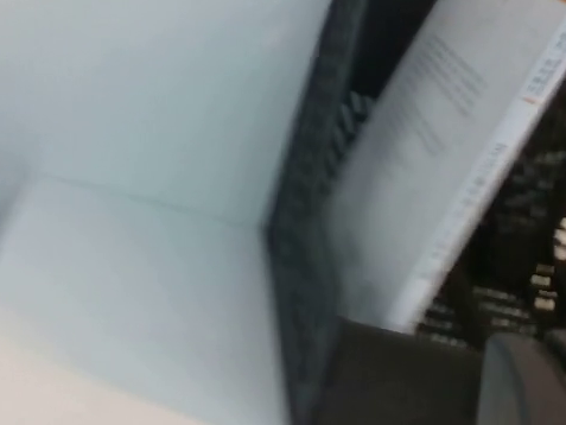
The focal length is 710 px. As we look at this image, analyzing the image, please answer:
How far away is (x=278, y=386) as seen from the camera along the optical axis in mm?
463

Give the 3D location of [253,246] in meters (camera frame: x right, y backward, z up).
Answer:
(-0.025, -0.611, -0.029)

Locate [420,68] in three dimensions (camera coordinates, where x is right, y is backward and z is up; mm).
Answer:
(96, -503, 101)

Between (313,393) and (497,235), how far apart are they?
292 millimetres

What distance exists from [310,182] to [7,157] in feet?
0.852

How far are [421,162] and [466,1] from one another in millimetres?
115

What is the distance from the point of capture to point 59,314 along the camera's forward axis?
1.493 ft

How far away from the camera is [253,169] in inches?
23.49

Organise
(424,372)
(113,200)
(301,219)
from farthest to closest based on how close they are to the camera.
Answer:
(113,200) > (301,219) > (424,372)

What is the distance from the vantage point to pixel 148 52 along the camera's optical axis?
54.1 centimetres

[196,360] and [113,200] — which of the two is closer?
[196,360]

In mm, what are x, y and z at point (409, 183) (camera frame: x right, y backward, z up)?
(78, -443, 18)

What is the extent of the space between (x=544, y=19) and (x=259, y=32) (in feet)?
0.768

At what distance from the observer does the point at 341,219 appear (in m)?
0.543

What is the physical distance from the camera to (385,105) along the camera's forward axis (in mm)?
545

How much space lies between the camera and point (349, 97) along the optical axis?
56.2cm

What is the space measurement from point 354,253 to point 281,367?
9.0cm

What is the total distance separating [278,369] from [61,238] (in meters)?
0.191

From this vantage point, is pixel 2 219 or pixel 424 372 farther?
pixel 2 219

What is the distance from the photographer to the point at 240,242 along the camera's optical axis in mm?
611

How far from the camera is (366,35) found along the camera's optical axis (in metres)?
0.539

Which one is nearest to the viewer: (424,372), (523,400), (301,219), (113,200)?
(523,400)

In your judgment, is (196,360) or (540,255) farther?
(540,255)
